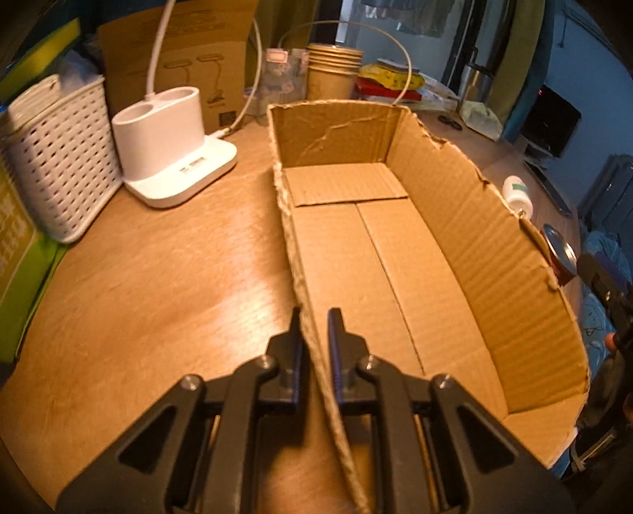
Which is closer to where the photo was taken from, pixel (296, 212) or pixel (228, 262)?
=> pixel (228, 262)
Could you estimate how far the open cardboard box near (395, 253) is from the camera? Give it in inches. Just the number.
=> 6.7
Would you say pixel (137, 235) sits under 4.7 in away from the camera? Yes or no?
=> no
Looking at this photo, is pixel (387, 320) or pixel (246, 191) farther from where the picture was taken?
=> pixel (246, 191)
distance from camera to pixel (185, 344)? Give it in inches. Just the number.
=> 4.5
How much distance separates the camera from pixel (296, 121)? Give it in inches. Just the number.
=> 7.4
